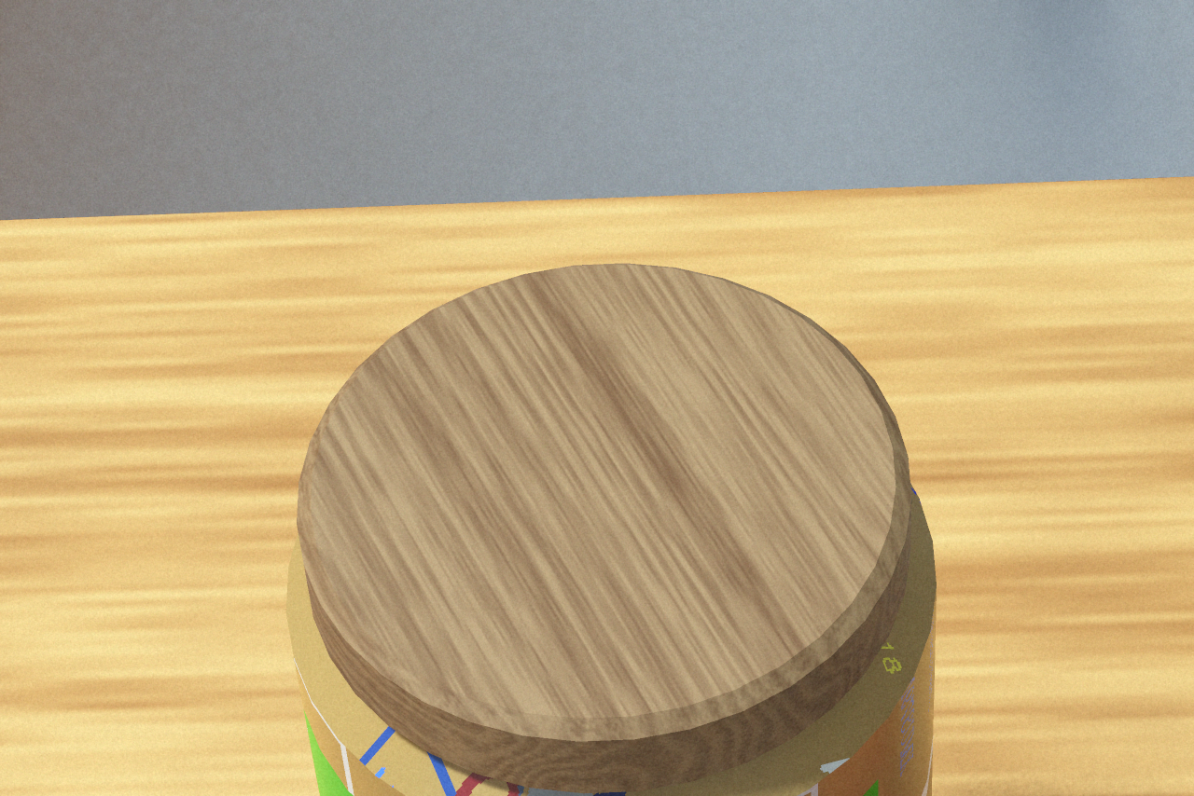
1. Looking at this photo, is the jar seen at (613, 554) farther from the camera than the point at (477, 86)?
no
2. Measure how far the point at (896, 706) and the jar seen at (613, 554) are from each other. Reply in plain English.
Between the point at (896, 706) and the jar seen at (613, 554), the distance is 1.6 inches.
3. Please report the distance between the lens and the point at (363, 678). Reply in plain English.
Looking through the camera, the point at (363, 678) is about 18.9 inches away.
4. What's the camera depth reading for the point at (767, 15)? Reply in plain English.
The estimated depth of the point at (767, 15) from the camera is 83.4 inches.
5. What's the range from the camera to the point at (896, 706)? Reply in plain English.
From the lens, the point at (896, 706) is about 19.2 inches away.
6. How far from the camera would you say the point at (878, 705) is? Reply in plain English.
The distance from the camera to the point at (878, 705) is 19.1 inches.
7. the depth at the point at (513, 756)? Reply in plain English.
The distance from the camera to the point at (513, 756) is 18.5 inches.
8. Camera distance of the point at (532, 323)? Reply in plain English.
Looking through the camera, the point at (532, 323) is about 19.9 inches away.
